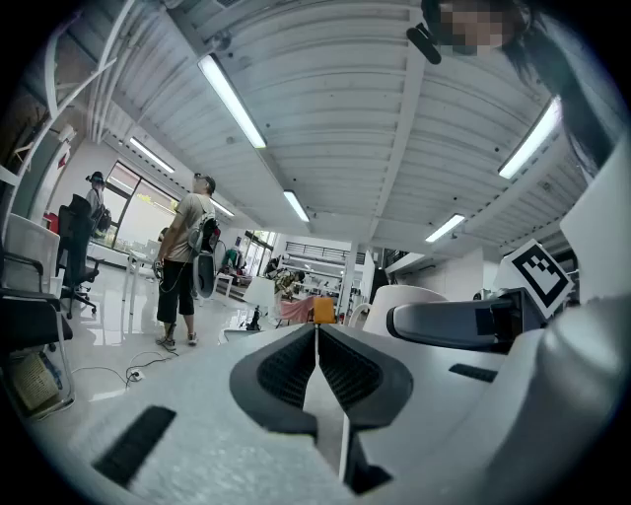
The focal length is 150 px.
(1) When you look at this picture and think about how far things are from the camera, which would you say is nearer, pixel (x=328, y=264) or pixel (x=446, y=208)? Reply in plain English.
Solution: Pixel (x=446, y=208), I think.
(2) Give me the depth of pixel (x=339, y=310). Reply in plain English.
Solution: That's 3.99m.
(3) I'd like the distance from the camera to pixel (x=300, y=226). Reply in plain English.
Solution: Estimated at 4.96m.
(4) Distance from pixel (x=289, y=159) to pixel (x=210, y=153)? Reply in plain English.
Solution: Close to 1.58m.
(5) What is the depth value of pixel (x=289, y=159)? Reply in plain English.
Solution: Estimated at 2.19m.
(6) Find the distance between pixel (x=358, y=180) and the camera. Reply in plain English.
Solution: Estimated at 2.39m.
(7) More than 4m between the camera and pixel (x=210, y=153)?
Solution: No.
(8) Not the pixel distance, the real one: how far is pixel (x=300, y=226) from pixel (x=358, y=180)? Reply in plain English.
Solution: 2.89m
